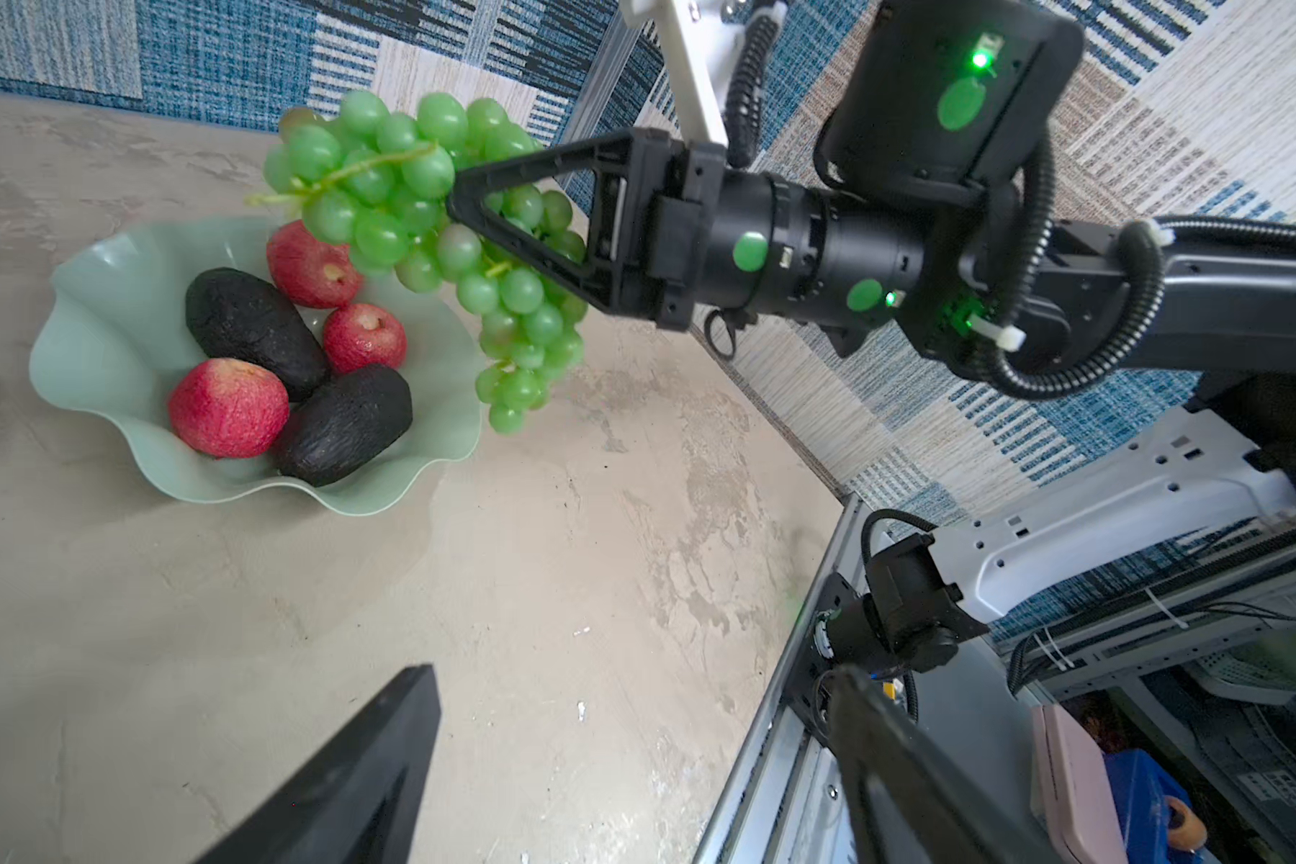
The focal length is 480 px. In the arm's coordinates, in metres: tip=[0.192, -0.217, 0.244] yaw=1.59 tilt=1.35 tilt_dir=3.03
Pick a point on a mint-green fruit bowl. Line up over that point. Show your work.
Mint-green fruit bowl: at (118, 349)
Going straight down, the gripper lands: below the image
Offset right in the image ≈ -0.212 m
Offset up in the image ≈ 0.185 m
Image right, in the arm's axes = (cos(yaw), sin(yaw)) = (cos(1.59), sin(1.59)) = (-0.019, 1.000)
Image up, in the arm's axes = (-sin(yaw), cos(yaw)) = (-1.000, -0.019)
Move = offset right * image right + offset up * image up = -0.212 * (-0.019, 1.000) + 0.185 * (-1.000, -0.019) = (-0.181, -0.216) m
New position = tip + move = (0.192, -0.217) + (-0.181, -0.216) = (0.011, -0.433) m
Length of the move = sqrt((-0.181)^2 + (-0.216)^2) = 0.282 m
Lined up already (within 0.02 m)? 0.282 >= 0.02, so no
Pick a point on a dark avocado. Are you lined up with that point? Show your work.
Dark avocado: at (248, 325)
Going straight down, the gripper lands: below the image
Offset right in the image ≈ -0.171 m
Offset up in the image ≈ 0.222 m
Image right, in the arm's axes = (cos(yaw), sin(yaw)) = (cos(1.59), sin(1.59)) = (-0.019, 1.000)
Image up, in the arm's axes = (-sin(yaw), cos(yaw)) = (-1.000, -0.019)
Move = offset right * image right + offset up * image up = -0.171 * (-0.019, 1.000) + 0.222 * (-1.000, -0.019) = (-0.219, -0.175) m
New position = tip + move = (0.192, -0.217) + (-0.219, -0.175) = (-0.027, -0.392) m
Length of the move = sqrt((-0.219)^2 + (-0.175)^2) = 0.280 m
Lined up (within 0.02 m)? 0.280 >= 0.02, so no
